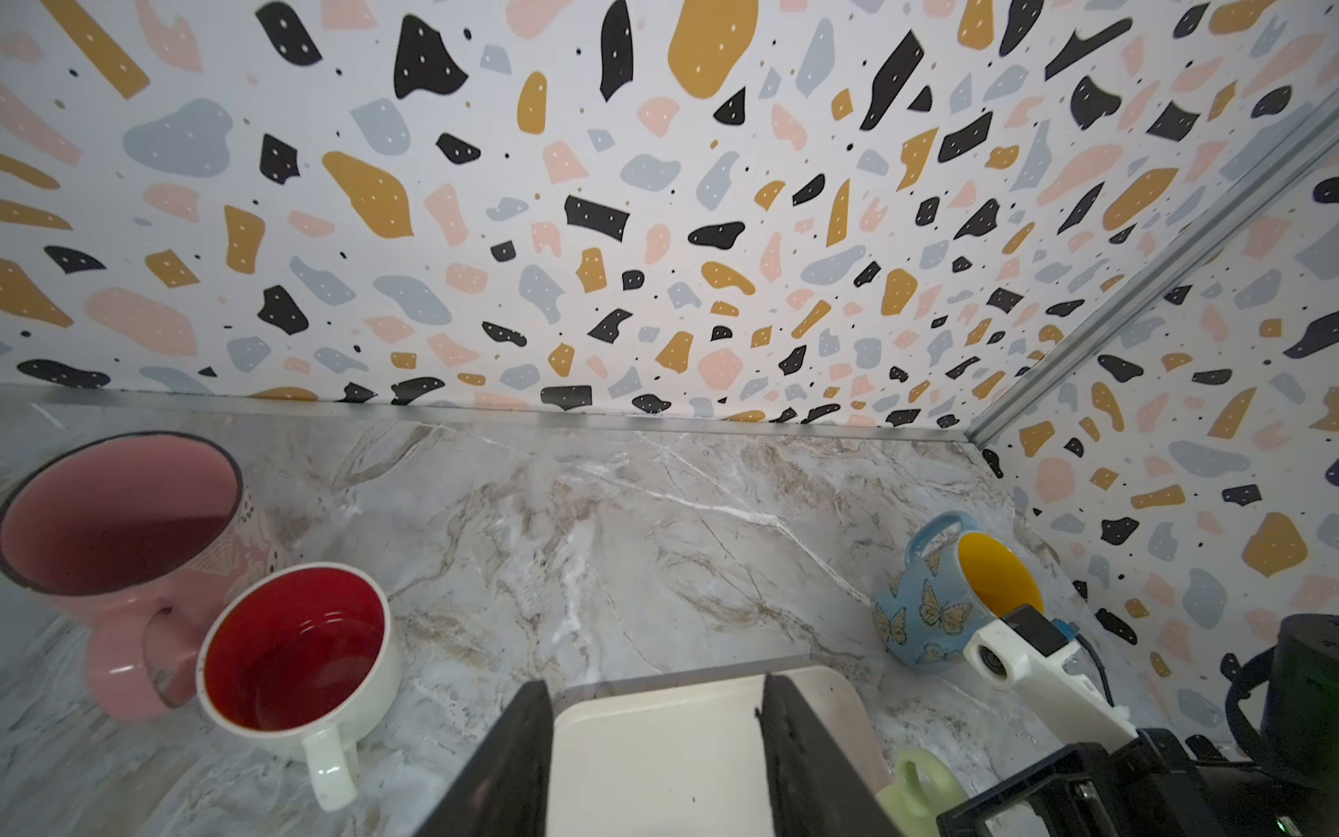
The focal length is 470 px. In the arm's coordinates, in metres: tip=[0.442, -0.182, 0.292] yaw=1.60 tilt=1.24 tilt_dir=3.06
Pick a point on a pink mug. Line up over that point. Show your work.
Pink mug: pixel (137, 538)
Where the gripper would land: below the picture
Gap right in the picture ≈ -0.248 m
Gap up in the picture ≈ 0.116 m
Picture right, in the arm's axes = (cos(yaw), sin(yaw)) = (cos(1.60), sin(1.60)) = (-0.029, 1.000)
Picture up, in the arm's axes = (-sin(yaw), cos(yaw)) = (-1.000, -0.029)
Move = gap right × picture right + gap up × picture up = -0.248 × (-0.029, 1.000) + 0.116 × (-1.000, -0.029) = (-0.109, -0.251) m
Goal = tip + move = (0.442, -0.182) + (-0.109, -0.251) = (0.333, -0.433) m
Distance to move = √((-0.109)² + (-0.251)²) = 0.274 m
Already lined up (within 0.02 m)? 0.274 ≥ 0.02, so no
